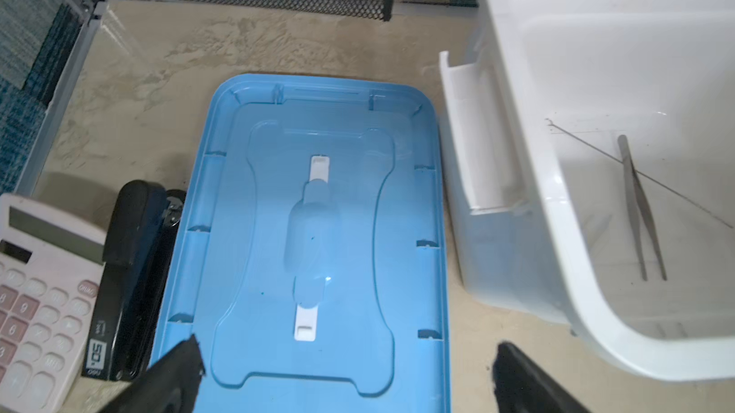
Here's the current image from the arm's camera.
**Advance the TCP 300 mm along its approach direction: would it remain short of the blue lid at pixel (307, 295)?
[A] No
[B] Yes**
A

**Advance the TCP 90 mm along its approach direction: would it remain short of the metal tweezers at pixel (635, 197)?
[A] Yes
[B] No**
A

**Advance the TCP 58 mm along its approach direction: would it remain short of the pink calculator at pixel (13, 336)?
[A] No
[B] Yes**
B

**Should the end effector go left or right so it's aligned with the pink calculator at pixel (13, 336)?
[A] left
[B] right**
A

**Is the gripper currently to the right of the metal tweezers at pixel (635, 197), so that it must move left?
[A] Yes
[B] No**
B

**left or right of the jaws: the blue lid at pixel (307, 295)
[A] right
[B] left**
B

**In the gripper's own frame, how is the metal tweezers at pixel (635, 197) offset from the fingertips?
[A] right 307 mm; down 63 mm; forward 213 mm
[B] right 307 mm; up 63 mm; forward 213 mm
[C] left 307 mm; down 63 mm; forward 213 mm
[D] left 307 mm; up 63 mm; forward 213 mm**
A

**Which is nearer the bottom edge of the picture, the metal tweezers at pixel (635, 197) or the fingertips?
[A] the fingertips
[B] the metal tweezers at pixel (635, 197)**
A

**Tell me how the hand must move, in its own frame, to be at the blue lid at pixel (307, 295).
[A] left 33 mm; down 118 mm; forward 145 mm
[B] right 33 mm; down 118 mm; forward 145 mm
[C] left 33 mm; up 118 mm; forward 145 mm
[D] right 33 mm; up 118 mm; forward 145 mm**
A

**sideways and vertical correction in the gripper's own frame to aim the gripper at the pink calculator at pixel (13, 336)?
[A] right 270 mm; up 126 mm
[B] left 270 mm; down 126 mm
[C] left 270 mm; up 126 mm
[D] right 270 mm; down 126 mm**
B

